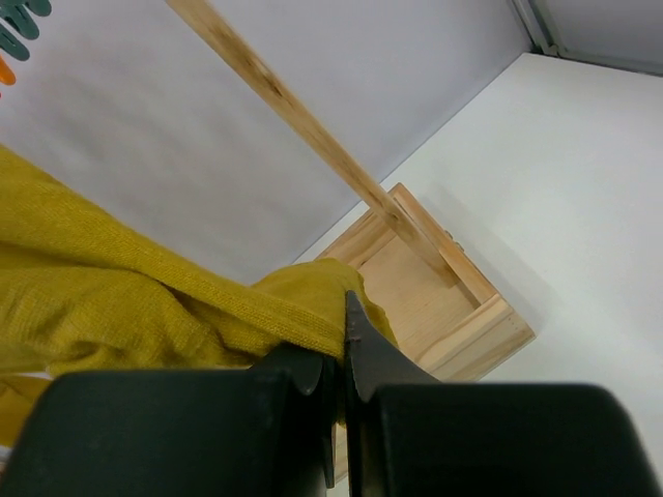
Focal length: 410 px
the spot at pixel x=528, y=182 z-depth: 420 millimeters
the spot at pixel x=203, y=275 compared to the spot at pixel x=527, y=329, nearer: the spot at pixel x=203, y=275
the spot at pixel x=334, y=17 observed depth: 523 millimeters
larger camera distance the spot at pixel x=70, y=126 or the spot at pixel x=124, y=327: the spot at pixel x=70, y=126
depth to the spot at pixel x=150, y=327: 95 millimeters
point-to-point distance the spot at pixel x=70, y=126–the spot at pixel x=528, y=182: 561 millimeters
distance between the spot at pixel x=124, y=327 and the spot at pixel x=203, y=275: 21 millimeters
